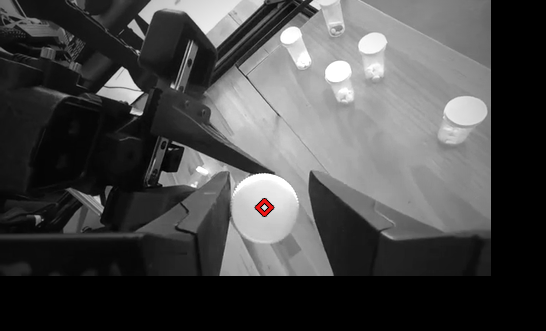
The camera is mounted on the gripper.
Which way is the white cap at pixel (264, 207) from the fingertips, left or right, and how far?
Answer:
left 0.005 metres
